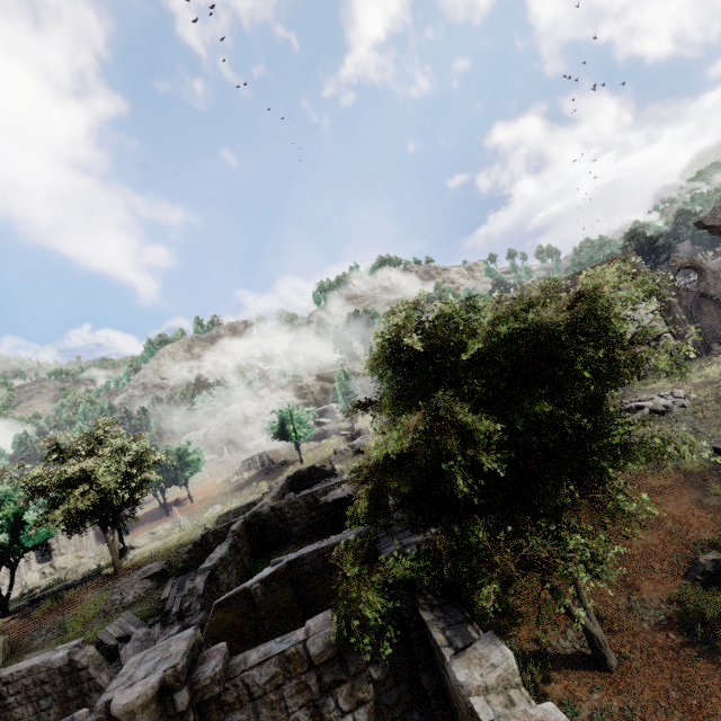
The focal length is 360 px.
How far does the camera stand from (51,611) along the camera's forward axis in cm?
2334

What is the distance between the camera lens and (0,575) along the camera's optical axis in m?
44.2

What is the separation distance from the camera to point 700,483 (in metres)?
13.9

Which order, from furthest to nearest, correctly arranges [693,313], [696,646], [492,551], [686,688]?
[693,313]
[696,646]
[686,688]
[492,551]

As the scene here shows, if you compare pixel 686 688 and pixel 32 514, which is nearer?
pixel 686 688

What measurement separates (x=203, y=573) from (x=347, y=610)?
43.7ft

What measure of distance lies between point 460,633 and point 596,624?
19.3ft

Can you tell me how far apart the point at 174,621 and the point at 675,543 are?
69.2 ft

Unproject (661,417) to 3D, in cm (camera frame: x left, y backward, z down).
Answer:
(-1686, -2017, 318)

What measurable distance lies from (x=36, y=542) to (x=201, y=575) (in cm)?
2643

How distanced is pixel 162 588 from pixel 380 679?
20333 mm

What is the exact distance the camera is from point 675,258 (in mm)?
28234

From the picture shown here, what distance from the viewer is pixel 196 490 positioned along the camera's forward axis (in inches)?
2502

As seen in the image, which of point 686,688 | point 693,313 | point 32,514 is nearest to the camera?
point 686,688

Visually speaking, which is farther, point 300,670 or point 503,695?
point 300,670

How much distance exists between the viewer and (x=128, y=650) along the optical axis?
48.8 feet

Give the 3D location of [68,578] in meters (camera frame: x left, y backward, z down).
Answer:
(28.56, -35.22, 21.30)

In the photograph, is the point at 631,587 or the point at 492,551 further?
the point at 631,587

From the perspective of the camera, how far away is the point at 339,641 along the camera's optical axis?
253 inches

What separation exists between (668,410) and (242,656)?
23.7 m

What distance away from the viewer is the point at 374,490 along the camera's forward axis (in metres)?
8.11

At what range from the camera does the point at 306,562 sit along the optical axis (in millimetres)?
12391

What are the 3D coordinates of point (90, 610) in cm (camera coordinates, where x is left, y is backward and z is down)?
(1613, -2155, 1491)
